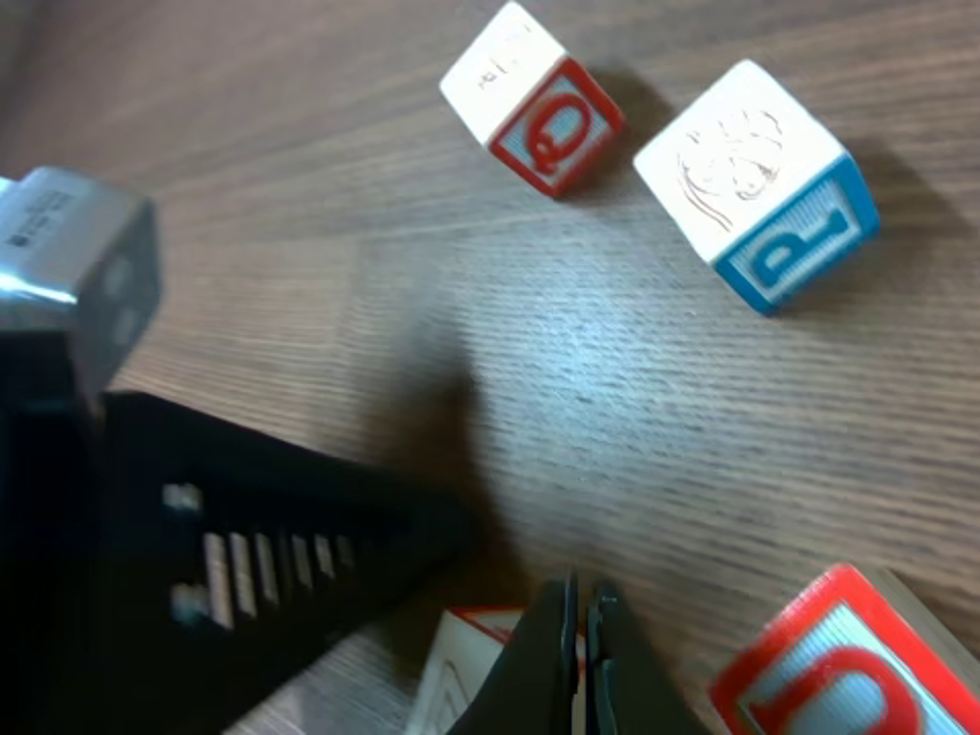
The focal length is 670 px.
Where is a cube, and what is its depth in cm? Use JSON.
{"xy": [752, 174], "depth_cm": 11.6}
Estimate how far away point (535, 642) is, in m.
0.072
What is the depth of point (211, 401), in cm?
25.6
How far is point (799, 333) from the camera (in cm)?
13.5
